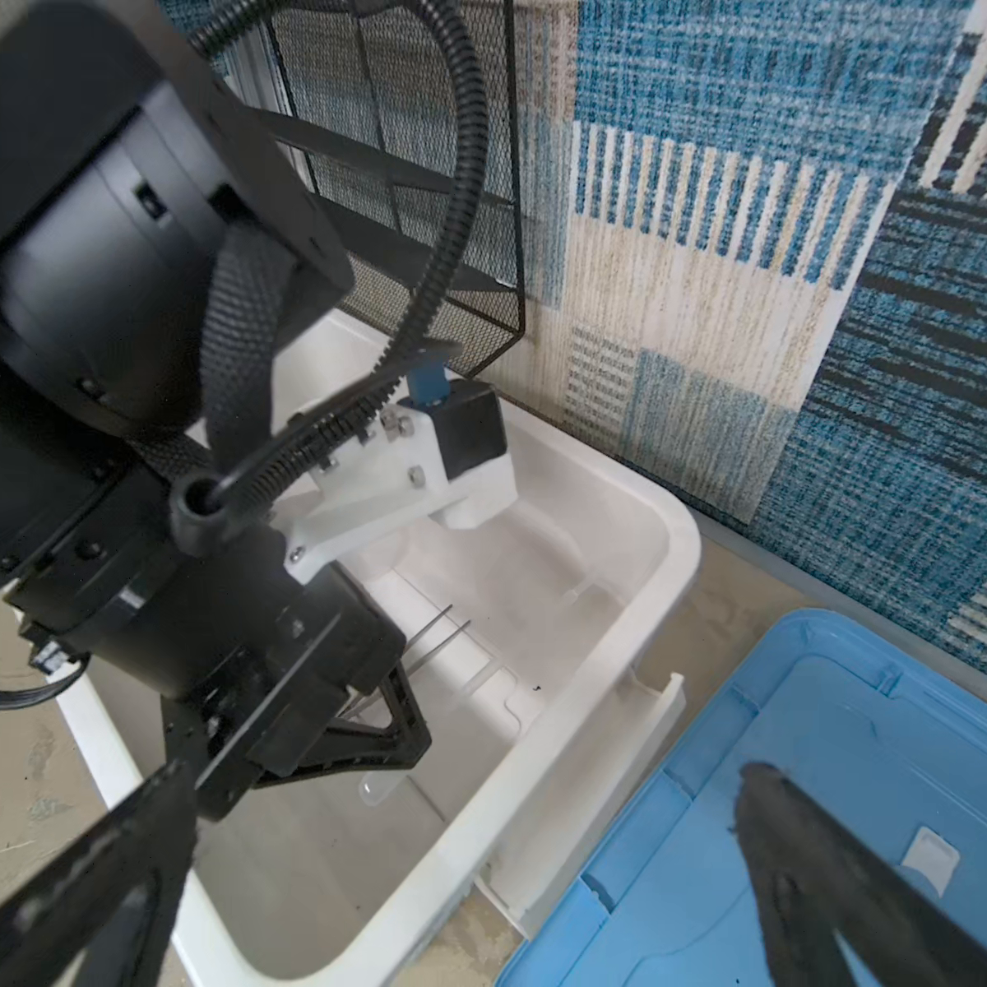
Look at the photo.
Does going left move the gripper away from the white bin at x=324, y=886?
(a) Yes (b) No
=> (b)
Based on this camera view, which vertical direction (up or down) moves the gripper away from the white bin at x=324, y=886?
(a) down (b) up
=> (b)
